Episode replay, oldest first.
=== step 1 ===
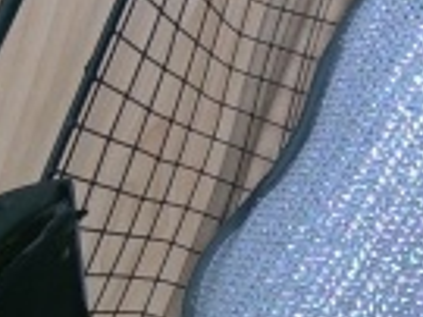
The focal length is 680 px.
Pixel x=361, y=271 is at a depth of 19.3 centimetres.
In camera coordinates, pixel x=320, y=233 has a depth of 20.1 centimetres.
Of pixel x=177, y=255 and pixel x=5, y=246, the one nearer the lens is pixel x=5, y=246.
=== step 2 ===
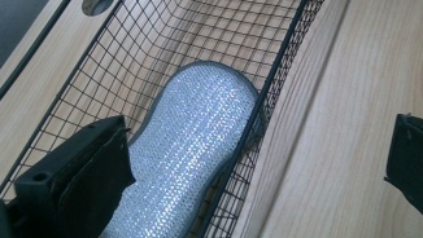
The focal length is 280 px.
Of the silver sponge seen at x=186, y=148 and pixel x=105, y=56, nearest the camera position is the silver sponge seen at x=186, y=148.
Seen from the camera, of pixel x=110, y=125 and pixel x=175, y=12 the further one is pixel x=175, y=12.
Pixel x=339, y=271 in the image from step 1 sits 19.6 centimetres from the camera.
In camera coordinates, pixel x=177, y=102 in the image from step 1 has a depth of 25.8 centimetres.
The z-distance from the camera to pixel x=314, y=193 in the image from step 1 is 20.5 centimetres.
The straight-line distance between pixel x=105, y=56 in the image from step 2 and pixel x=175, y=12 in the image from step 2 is 9.3 centimetres.
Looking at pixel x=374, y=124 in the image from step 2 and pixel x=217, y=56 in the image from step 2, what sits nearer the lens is pixel x=374, y=124 in the image from step 2.
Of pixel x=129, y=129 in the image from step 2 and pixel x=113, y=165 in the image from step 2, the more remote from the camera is pixel x=129, y=129 in the image from step 2.
